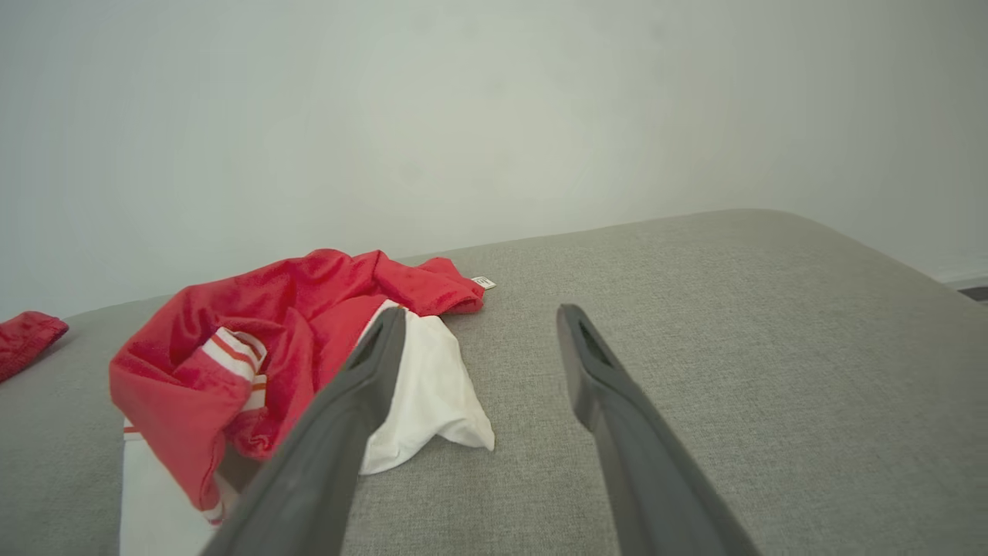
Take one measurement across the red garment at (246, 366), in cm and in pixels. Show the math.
True size ≈ 19.9 cm
Edges: (150, 445), (384, 255)
Size in pixels = sqrt((384 - 150)^2 + (445 - 255)^2) = 301 px
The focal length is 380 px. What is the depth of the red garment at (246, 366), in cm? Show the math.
Distance from the camera = focal length * true size / size in pixels = 380 * 19.9 / 301 = 25.1 cm
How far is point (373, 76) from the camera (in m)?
0.522
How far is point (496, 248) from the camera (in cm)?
44.9
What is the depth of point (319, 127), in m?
0.554
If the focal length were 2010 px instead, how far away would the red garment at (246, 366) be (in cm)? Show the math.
Distance from the camera = focal length * true size / size in pixels = 2010 * 19.9 / 301 = 132.9 cm
